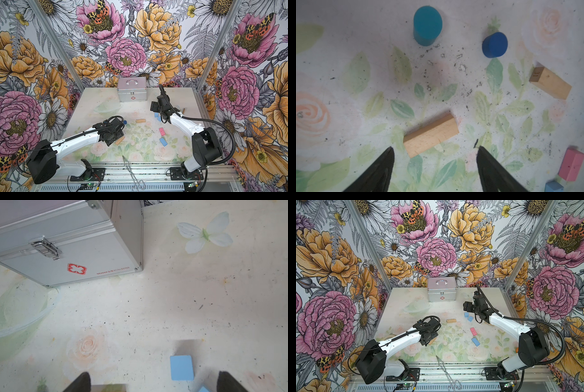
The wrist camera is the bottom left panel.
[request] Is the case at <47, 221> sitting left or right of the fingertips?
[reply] left
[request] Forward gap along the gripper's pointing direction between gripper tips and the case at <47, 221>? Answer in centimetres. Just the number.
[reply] 16.3
